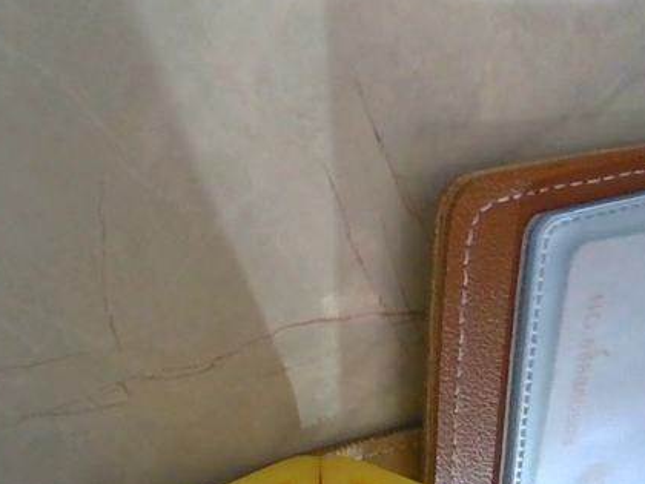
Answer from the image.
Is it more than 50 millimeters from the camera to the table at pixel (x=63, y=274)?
yes

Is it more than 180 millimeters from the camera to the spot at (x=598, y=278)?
no

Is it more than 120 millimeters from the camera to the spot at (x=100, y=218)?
no

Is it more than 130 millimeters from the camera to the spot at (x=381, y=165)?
no

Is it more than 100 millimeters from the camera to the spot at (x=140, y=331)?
no

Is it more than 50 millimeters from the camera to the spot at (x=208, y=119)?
yes

